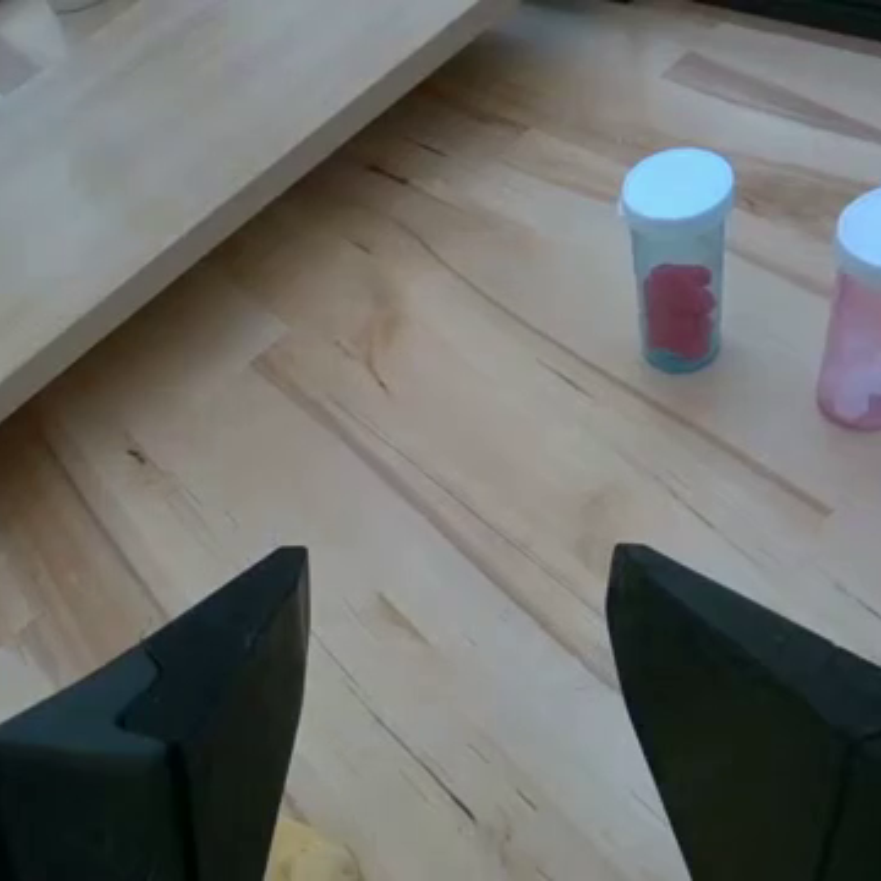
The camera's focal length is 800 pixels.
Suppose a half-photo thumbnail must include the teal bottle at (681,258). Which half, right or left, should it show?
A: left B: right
B: right
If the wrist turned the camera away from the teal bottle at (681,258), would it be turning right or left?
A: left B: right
A: left
